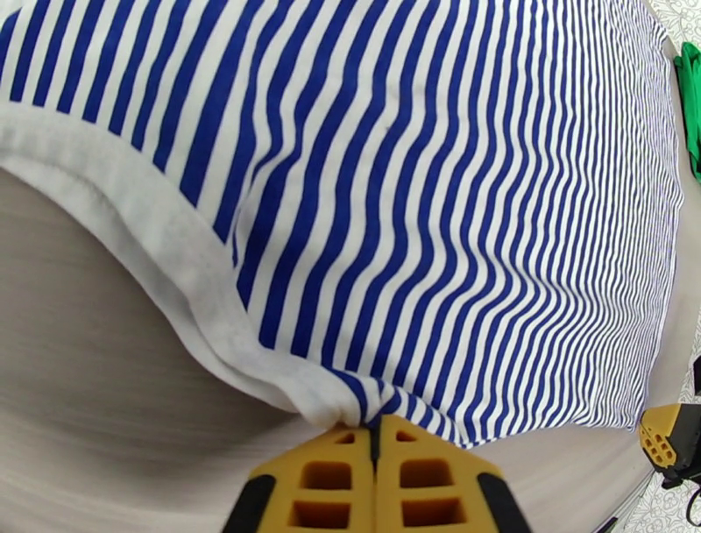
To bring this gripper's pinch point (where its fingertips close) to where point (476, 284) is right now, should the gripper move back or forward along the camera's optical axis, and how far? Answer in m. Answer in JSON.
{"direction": "forward", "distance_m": 0.029}

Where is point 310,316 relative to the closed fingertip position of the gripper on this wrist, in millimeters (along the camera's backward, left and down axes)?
(-5, 15, -34)

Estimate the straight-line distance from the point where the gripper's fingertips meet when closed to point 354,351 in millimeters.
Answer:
26

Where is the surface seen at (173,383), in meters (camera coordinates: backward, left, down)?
(-0.084, 0.049, 0.032)

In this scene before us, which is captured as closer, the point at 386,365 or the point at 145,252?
the point at 145,252

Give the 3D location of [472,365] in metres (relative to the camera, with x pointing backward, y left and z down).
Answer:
(-0.123, -0.040, 0.037)

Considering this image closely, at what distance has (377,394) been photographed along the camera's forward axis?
9.3cm

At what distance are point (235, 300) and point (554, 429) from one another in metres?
0.19

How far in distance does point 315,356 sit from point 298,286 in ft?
0.07

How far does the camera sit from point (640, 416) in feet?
0.78

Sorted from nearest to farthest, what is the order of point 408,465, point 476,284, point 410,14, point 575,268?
1. point 408,465
2. point 410,14
3. point 476,284
4. point 575,268

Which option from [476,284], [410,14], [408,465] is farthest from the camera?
[476,284]

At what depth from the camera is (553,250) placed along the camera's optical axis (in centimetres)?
13.9

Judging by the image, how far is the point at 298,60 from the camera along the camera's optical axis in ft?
0.27

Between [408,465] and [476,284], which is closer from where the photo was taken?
[408,465]

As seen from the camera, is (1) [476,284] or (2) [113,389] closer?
(2) [113,389]

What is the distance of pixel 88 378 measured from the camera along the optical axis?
0.07 metres

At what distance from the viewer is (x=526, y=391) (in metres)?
0.14

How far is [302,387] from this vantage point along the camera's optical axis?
0.08 meters

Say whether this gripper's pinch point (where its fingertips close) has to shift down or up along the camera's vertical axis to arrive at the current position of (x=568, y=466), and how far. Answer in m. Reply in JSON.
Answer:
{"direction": "down", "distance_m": 0.096}

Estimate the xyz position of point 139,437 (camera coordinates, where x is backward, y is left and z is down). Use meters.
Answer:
(-0.078, 0.061, 0.049)

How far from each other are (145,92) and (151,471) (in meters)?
0.10

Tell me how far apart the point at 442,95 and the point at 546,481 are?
22.8 cm

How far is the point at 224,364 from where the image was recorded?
3.27 inches

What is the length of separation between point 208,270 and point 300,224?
25mm

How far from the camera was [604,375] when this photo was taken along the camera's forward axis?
0.19 metres

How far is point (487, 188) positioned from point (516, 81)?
0.159 ft
